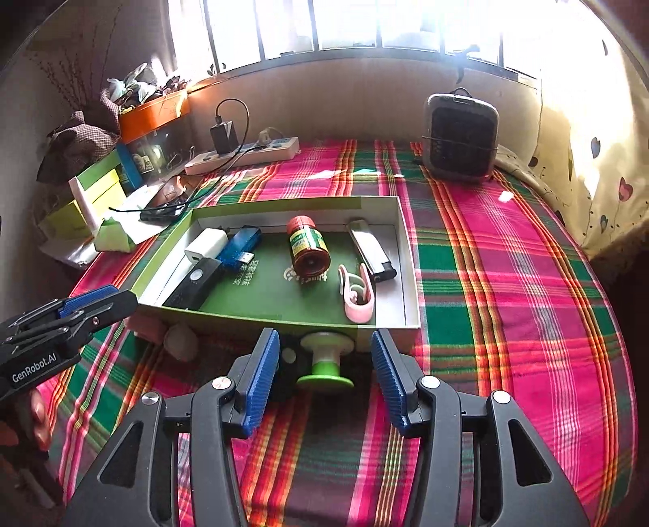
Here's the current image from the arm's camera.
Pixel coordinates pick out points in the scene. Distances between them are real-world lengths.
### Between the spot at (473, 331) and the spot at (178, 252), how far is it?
About 30 cm

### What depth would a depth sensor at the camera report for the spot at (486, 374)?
About 14 cm

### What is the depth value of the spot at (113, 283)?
About 25 cm

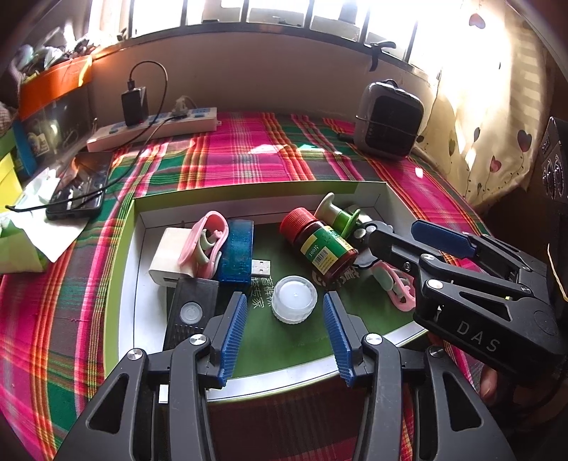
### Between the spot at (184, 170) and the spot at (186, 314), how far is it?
About 19 cm

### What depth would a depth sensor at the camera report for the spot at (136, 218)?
About 15 cm

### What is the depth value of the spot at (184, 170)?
About 23 cm

